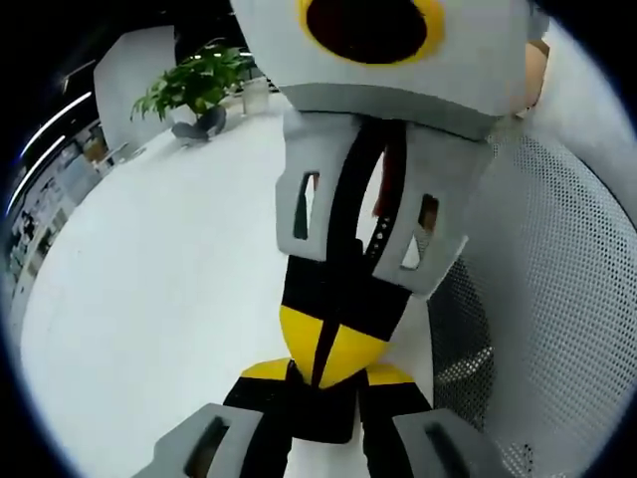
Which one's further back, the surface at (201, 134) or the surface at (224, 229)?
The surface at (201, 134) lies farther out.
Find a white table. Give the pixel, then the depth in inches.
(149, 289), 6.5 in
